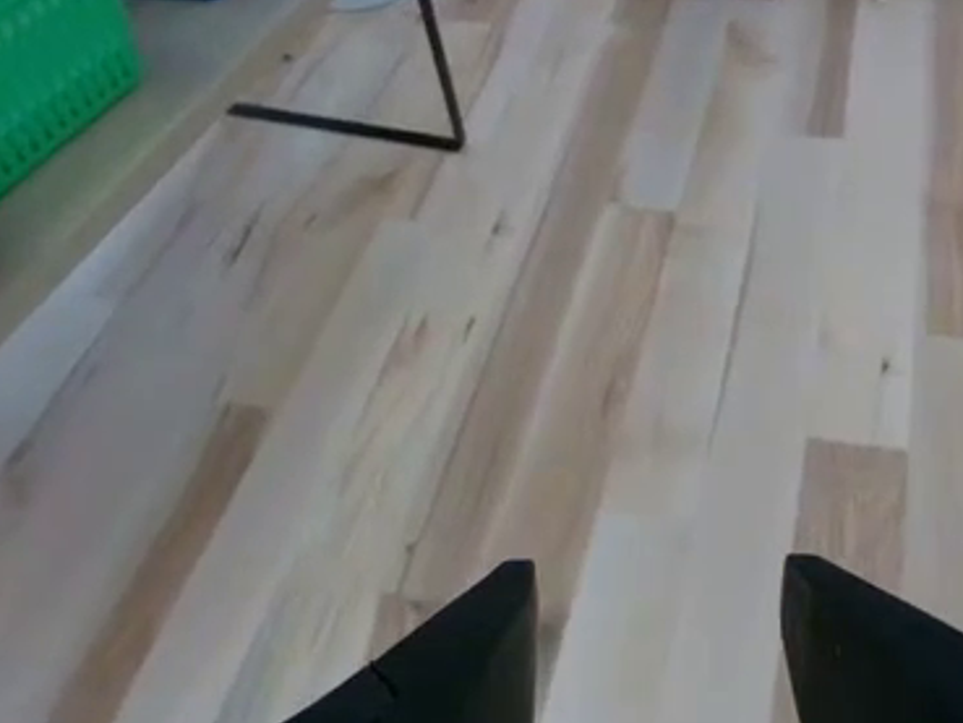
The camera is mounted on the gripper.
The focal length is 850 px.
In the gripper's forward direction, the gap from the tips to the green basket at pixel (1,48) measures 21.8cm.
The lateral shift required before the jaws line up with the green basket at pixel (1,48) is 20.9cm to the left.
